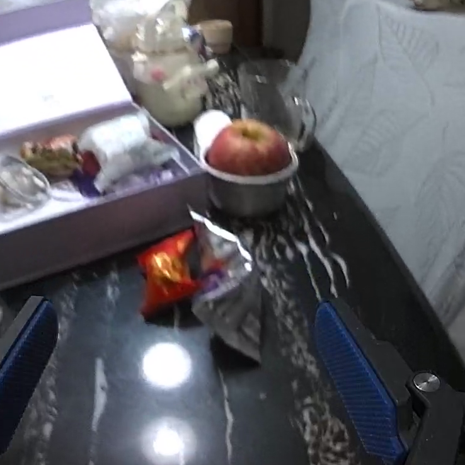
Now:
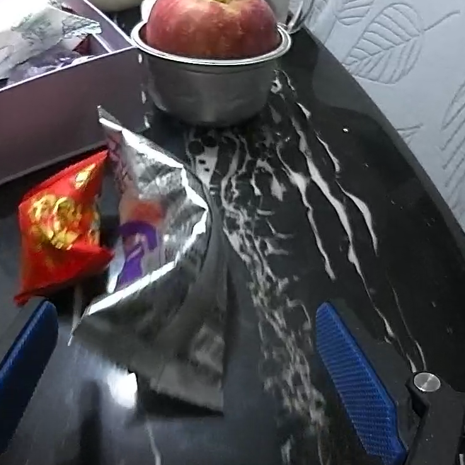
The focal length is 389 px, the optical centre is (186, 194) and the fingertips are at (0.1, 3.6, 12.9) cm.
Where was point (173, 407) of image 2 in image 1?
[233, 362]
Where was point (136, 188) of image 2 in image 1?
[213, 251]
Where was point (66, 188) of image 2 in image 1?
[171, 250]
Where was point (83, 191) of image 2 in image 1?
[182, 252]
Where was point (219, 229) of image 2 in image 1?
[257, 268]
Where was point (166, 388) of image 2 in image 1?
[230, 344]
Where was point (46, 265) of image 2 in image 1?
[163, 292]
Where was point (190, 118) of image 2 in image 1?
[235, 212]
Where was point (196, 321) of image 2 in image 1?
[245, 312]
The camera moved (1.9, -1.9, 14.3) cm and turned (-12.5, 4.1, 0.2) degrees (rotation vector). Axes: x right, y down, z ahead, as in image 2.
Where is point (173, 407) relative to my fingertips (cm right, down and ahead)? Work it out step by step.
Match in image 1: (233, 362)
Lens distortion: significant, but it mostly cancels in the depth
Corrected for the turn = (233, 362) rotated by (12.5, -4.1, -0.2) degrees = (203, 268)
Disparity in y = 268 - 407 = -139 px
Pixels from centre = 268 - 194 = 74 px
Depth = (focal length * move down - pixels from centre * move ahead) / disparity = (389 * (-1.9) - 74 * 14.3) / (-139) = (-739.1 - 1058.2) / (-139) = -1797.3 / (-139) = 12.9 cm
Right of the camera: about -0.5 cm
Down from the camera: about 7.9 cm
Offset = (right, down, depth) - fingertips = (-0.5, 7.9, 12.9) - (0.1, 3.6, 12.9) = (-0.6, 4.3, 0.0) cm
Is that point where the fingertips would close? no
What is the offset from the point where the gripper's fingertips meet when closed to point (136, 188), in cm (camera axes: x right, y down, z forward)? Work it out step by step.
Match in image 1: (213, 251)
Lens distortion: small
Corrected for the turn = (213, 251) rotated by (12.5, -4.1, -0.2) degrees = (185, 166)
Disparity in x = 185 - 136 = 49 px
Pixels from centre = 185 - 186 = -1 px
Depth = (focal length * move right - pixels from centre * move ahead) / disparity = (389 * 1.9 - (-1) * 14.3) / 49 = (739.1 - (-14.3)) / 49 = 753.4 / 49 = 15.4 cm
Right of the camera = (x - centre x) * depth / focal length = (136 - 186) * 15.4 / 389 = -2.0 cm
Down from the camera = (y - centre y) * depth / focal length = (188 - 194) * 15.4 / 389 = -0.2 cm
Offset = (right, down, depth) - fingertips = (-2.0, -0.2, 15.4) - (0.1, 3.6, 12.9) = (-2.1, -3.8, 2.5) cm
Is that point where the fingertips would close? no
